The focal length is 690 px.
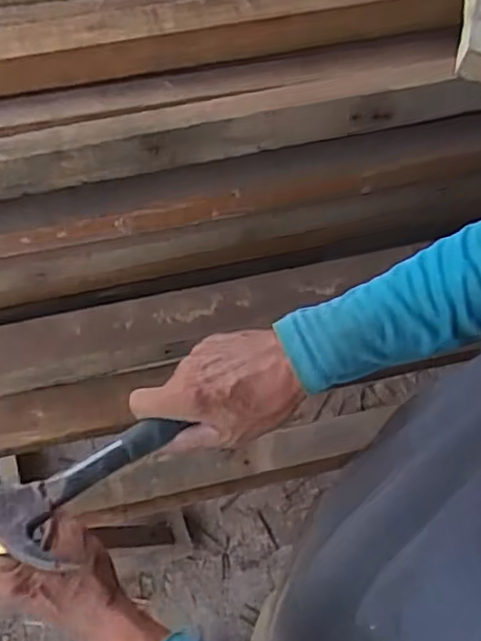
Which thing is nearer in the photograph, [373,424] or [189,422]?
[189,422]

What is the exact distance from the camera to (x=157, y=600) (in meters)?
1.33

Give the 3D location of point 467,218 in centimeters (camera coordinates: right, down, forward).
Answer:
(25.6, -11.6, 79.2)

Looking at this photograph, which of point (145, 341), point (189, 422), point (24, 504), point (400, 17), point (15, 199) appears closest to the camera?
point (24, 504)

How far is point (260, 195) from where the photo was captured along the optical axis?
701 millimetres

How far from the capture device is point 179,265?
2.452ft

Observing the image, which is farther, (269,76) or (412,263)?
(269,76)

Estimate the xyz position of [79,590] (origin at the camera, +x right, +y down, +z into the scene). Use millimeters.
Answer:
(-118, 198, 497)

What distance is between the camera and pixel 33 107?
66.0 cm

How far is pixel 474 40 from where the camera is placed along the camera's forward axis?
674 millimetres

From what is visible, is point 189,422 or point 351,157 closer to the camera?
point 189,422

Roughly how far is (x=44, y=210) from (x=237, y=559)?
0.97 metres

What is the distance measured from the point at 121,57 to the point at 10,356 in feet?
1.05

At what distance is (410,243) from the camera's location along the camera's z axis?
0.80 m

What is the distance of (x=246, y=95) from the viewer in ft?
2.25

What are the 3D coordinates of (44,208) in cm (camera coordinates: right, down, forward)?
(-18.3, -10.4, 63.5)

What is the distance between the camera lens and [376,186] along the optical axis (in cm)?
73.5

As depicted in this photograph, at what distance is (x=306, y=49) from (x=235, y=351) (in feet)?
1.30

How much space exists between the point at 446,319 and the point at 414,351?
33mm

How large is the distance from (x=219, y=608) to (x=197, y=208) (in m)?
0.94

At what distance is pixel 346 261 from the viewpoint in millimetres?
765

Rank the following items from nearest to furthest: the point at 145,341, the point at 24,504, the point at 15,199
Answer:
the point at 24,504 → the point at 15,199 → the point at 145,341

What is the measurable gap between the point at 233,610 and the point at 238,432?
955mm
